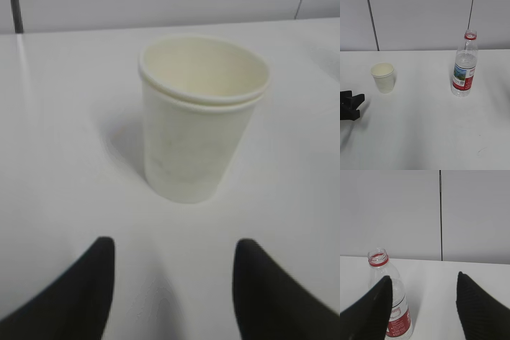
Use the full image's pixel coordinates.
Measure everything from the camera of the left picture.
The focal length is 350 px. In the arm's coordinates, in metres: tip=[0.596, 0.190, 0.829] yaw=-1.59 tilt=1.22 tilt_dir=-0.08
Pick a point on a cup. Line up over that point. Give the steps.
Cup: pixel (197, 123)
Spot straight below the gripper: (152, 335)
Gap right in the picture ≈ 0.010 m
Gap up in the picture ≈ 0.072 m
Picture right, in the arm's axes = (cos(yaw), sin(yaw)) = (cos(-1.59), sin(-1.59)) = (-0.019, -1.000)
Picture up, in the arm's axes = (-sin(yaw), cos(yaw)) = (1.000, -0.019)
Move = gap right · picture right + gap up · picture up = 0.010 · (-0.019, -1.000) + 0.072 · (1.000, -0.019) = (0.072, -0.011) m
Goal = tip + move = (0.596, 0.190) + (0.072, -0.011) = (0.668, 0.179) m
Distance to move = √(0.072² + (-0.011)²) = 0.073 m
Lined up before moving (within 0.02 m)? 0.073 ≥ 0.02, so no
